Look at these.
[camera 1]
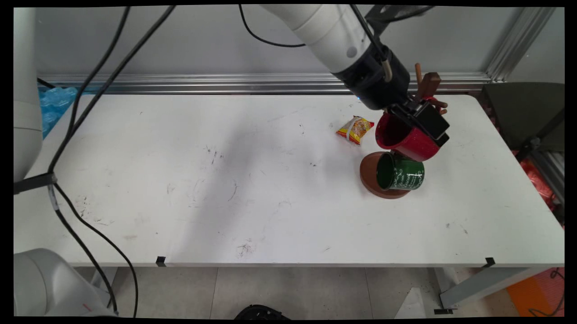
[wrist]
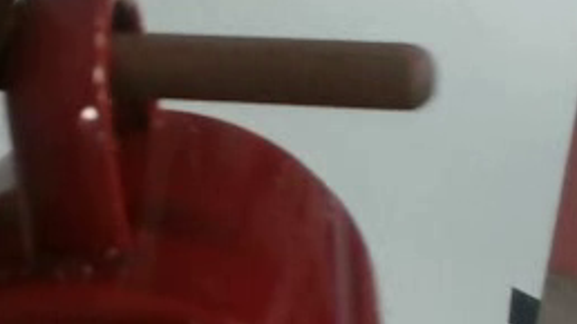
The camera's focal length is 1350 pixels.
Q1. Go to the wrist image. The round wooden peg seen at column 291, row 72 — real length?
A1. About 46 mm.

